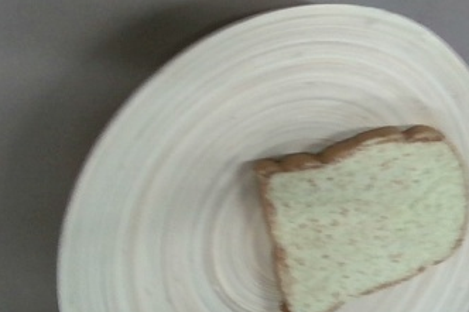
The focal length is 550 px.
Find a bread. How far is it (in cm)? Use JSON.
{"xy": [367, 223], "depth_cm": 36.7}
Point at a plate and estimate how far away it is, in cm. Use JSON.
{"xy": [185, 228], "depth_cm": 32.9}
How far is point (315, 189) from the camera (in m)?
0.344
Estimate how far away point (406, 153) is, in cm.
36.0
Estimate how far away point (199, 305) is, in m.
0.346
